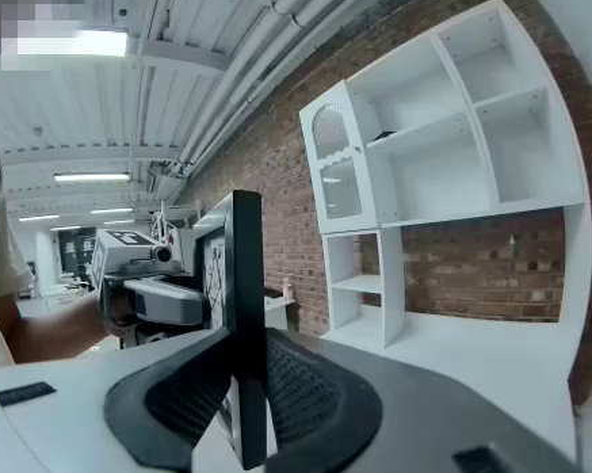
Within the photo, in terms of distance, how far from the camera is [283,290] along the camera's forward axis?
5.555 ft

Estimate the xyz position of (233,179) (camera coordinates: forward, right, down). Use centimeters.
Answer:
(225.8, -71.4, -67.4)

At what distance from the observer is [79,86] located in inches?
37.16

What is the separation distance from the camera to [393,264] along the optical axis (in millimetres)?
882

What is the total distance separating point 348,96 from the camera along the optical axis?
79.4 centimetres

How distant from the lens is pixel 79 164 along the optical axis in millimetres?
1967

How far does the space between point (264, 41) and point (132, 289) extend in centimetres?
180.8

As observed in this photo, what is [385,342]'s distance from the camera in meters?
0.83

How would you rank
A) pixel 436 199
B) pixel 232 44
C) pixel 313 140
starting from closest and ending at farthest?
pixel 436 199
pixel 313 140
pixel 232 44

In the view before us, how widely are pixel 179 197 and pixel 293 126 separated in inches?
140.20

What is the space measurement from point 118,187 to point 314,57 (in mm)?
4003

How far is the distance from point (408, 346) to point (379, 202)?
626 mm

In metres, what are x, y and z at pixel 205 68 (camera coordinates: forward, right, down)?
(1.253, -0.667, -1.383)

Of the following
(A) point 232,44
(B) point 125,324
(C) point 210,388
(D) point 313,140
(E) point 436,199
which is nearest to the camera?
(C) point 210,388

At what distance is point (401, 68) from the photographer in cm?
71.6

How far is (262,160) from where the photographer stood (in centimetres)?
182.9

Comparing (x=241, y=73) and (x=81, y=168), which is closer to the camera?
(x=241, y=73)

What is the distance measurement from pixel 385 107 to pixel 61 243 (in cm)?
526.8

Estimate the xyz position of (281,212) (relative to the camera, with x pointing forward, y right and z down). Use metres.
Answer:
(1.728, -0.123, -0.207)

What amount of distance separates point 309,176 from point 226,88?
3.300ft

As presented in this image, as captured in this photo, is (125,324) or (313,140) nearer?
(125,324)

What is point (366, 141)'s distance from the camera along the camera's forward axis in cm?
82.5

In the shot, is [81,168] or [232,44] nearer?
[232,44]
